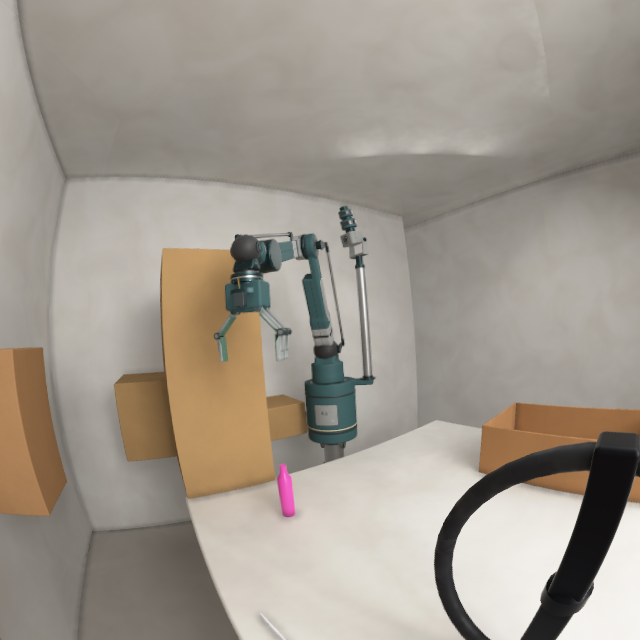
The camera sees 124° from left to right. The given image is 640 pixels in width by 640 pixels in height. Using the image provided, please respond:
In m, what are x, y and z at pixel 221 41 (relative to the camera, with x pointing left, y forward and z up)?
(0.401, 0.776, 1.135)

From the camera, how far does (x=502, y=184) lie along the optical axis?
2.128 m

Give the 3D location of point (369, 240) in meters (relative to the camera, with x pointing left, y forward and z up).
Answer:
(-0.478, 2.763, 0.768)

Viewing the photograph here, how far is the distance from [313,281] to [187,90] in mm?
1175

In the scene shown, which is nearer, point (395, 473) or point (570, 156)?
point (395, 473)

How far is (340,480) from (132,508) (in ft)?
5.311

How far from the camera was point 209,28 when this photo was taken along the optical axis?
27.23 inches

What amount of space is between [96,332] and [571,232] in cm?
363.1

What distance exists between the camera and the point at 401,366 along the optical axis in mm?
2873

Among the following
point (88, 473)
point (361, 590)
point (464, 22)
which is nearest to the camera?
point (361, 590)

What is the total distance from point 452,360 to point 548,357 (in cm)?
108.3

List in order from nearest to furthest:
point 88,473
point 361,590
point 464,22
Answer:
1. point 361,590
2. point 464,22
3. point 88,473

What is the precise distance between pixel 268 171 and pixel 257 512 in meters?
2.086

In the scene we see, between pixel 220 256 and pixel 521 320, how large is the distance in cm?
251.2

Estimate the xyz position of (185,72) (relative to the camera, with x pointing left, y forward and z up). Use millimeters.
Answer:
(607, 905, 1116)

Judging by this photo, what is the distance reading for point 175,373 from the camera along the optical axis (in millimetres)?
958

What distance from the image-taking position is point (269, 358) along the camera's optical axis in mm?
2162

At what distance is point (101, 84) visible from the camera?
786mm

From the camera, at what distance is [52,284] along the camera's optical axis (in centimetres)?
136.7

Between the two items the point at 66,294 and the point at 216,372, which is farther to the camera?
the point at 66,294

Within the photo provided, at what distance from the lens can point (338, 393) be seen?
1538 mm

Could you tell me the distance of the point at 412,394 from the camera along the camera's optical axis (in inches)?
115.78

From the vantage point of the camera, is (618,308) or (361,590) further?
(618,308)
